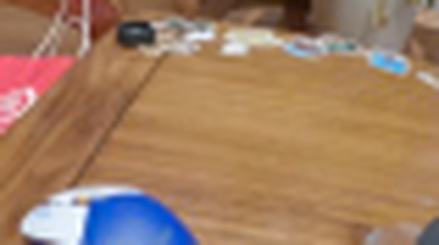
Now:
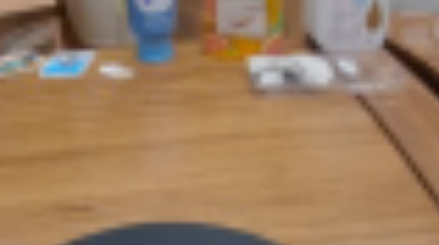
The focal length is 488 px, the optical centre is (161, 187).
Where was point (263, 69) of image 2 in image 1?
out of view
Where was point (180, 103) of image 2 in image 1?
out of view
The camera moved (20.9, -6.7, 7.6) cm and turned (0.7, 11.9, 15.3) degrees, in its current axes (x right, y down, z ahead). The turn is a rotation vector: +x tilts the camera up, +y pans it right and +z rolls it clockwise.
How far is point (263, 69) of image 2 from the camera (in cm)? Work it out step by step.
In image 1: out of view, so can't triangulate
Depth by eye ≈ 42.8 cm
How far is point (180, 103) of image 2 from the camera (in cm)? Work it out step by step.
In image 1: out of view, so can't triangulate
Depth by eye ≈ 40.9 cm
